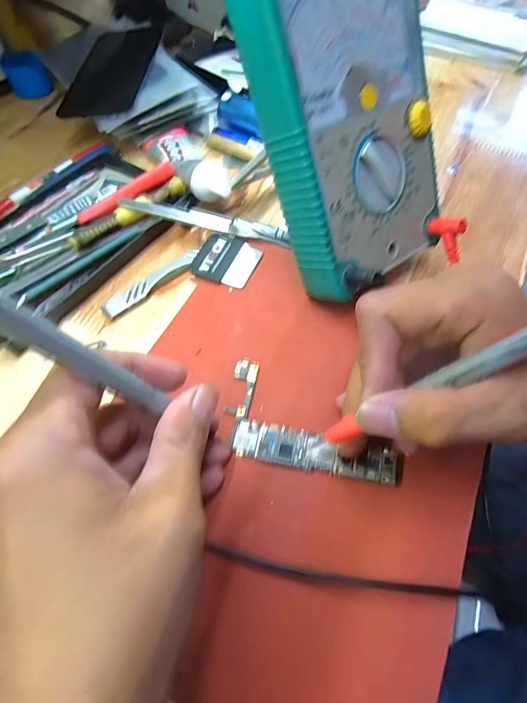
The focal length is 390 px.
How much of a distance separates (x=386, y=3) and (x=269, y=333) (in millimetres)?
186

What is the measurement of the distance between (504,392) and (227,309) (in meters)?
0.163

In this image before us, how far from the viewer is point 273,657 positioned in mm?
163

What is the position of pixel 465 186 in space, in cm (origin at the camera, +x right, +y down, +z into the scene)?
(17.5, -14.2, 34.0)

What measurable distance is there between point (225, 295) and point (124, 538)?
17.5 cm

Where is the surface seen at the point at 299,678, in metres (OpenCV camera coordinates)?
(0.014, 0.133, 0.159)

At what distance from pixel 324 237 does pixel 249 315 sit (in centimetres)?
7.0

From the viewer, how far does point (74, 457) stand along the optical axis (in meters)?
0.121

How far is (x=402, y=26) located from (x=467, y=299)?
0.171 meters

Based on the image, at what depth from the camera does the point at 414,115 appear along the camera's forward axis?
225 millimetres

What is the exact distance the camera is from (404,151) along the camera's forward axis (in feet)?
0.773

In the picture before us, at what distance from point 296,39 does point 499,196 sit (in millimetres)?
237

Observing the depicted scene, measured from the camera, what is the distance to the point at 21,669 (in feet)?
0.321

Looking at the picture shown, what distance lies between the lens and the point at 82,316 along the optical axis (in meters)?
0.266

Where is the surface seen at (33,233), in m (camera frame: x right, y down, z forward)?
(-0.166, -0.085, 0.287)

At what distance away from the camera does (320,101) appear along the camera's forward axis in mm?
199

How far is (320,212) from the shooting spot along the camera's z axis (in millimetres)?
208

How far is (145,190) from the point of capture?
0.292 metres

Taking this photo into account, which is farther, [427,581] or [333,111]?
[333,111]

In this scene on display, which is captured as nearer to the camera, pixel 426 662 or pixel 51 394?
pixel 51 394

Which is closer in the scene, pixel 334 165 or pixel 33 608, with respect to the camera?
pixel 33 608

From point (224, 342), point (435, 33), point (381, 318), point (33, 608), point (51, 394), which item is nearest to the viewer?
point (33, 608)

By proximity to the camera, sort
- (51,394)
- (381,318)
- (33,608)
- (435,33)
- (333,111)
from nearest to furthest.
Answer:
(33,608) → (51,394) → (381,318) → (333,111) → (435,33)
